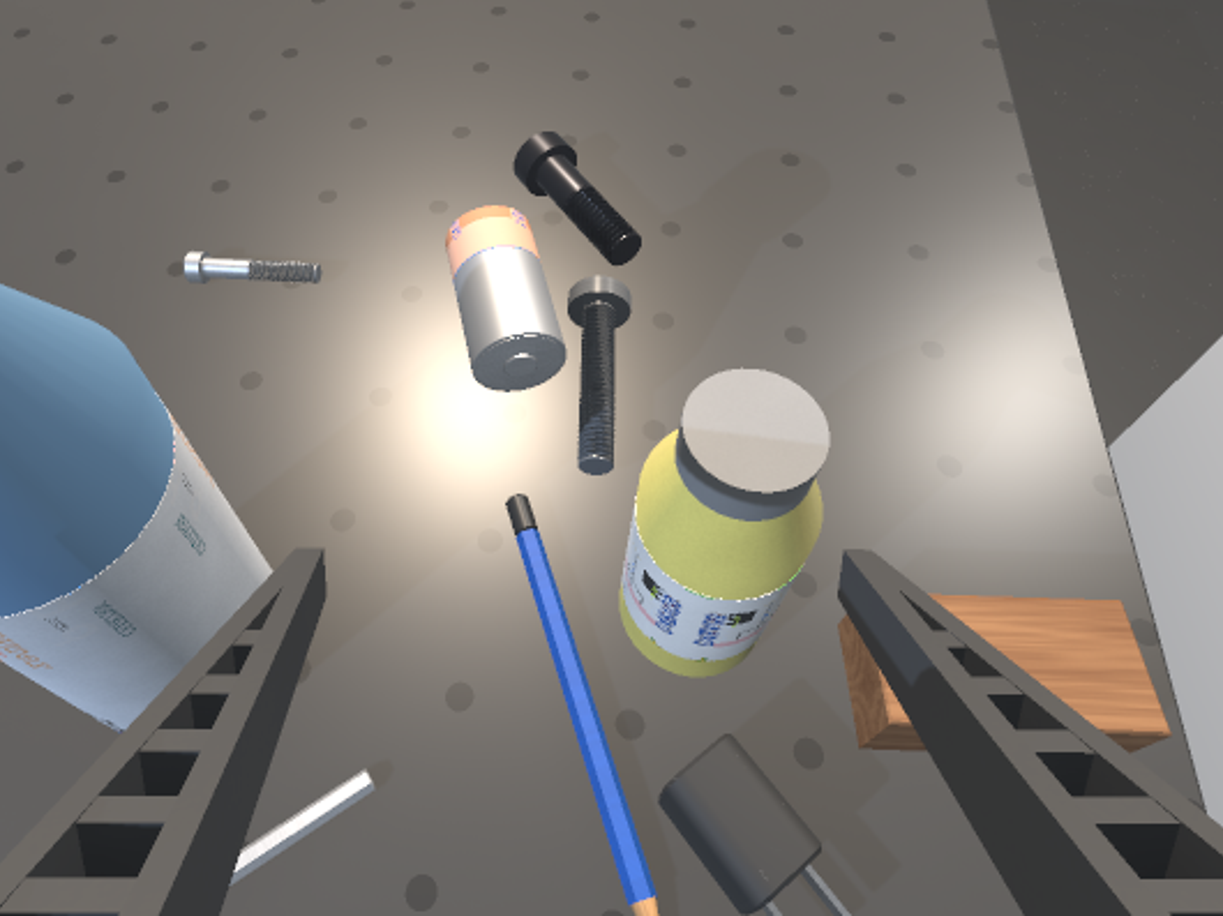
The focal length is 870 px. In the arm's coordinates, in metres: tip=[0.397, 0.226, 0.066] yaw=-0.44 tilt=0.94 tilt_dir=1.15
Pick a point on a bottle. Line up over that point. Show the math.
Bottle: at (723, 522)
Spot straight below the gripper: (565, 780)
Error right in the image ~ 0.033 m
Error up in the image ~ 0.035 m
Image right, in the arm's axes = (cos(yaw), sin(yaw)) = (cos(-0.44), sin(-0.44)) = (0.905, -0.426)
Image up, in the arm's axes = (-sin(yaw), cos(yaw)) = (0.426, 0.905)
Move = error right * image right + error up * image up = 0.033 * (0.905, -0.426) + 0.035 * (0.426, 0.905) = (0.045, 0.018) m
New position = tip + move = (0.397, 0.226) + (0.045, 0.018) = (0.442, 0.244) m
Length of the move = sqrt(0.045**2 + 0.018**2) = 0.048 m
Lined up already (within 0.02 m)? 0.048 >= 0.02, so no
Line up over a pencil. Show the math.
Pencil: at (584, 714)
Spot straight below the gripper: (565, 780)
Error right in the image ~ 0.006 m
Error up in the image ~ 0.015 m
Image right, in the arm's axes = (cos(yaw), sin(yaw)) = (cos(-0.44), sin(-0.44)) = (0.905, -0.426)
Image up, in the arm's axes = (-sin(yaw), cos(yaw)) = (0.426, 0.905)
Move = error right * image right + error up * image up = 0.006 * (0.905, -0.426) + 0.015 * (0.426, 0.905) = (0.012, 0.011) m
New position = tip + move = (0.397, 0.226) + (0.012, 0.011) = (0.409, 0.237) m
Length of the move = sqrt(0.012**2 + 0.011**2) = 0.016 m
Lined up already (within 0.02 m)? 0.016 < 0.02, so yes
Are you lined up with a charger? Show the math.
Charger: at (744, 829)
Spot straight below the gripper: (565, 780)
Error right in the image ~ 0.041 m
Error up in the image ~ -0.016 m
Image right, in the arm's axes = (cos(yaw), sin(yaw)) = (cos(-0.44), sin(-0.44)) = (0.905, -0.426)
Image up, in the arm's axes = (-sin(yaw), cos(yaw)) = (0.426, 0.905)
Move = error right * image right + error up * image up = 0.041 * (0.905, -0.426) + (-0.016) * (0.426, 0.905) = (0.030, -0.032) m
New position = tip + move = (0.397, 0.226) + (0.030, -0.032) = (0.427, 0.194) m
Length of the move = sqrt(0.030**2 + (-0.032)**2) = 0.044 m
Lined up (within 0.02 m)? 0.044 >= 0.02, so no
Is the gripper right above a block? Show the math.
Block: at (1044, 644)
Spot straight below the gripper: (565, 780)
Error right in the image ~ 0.124 m
Error up in the image ~ 0.026 m
Image right, in the arm's axes = (cos(yaw), sin(yaw)) = (cos(-0.44), sin(-0.44)) = (0.905, -0.426)
Image up, in the arm's axes = (-sin(yaw), cos(yaw)) = (0.426, 0.905)
Move = error right * image right + error up * image up = 0.124 * (0.905, -0.426) + 0.026 * (0.426, 0.905) = (0.123, -0.029) m
New position = tip + move = (0.397, 0.226) + (0.123, -0.029) = (0.520, 0.197) m
Length of the move = sqrt(0.123**2 + (-0.029)**2) = 0.126 m
Lined up (within 0.02 m)? 0.126 >= 0.02, so no
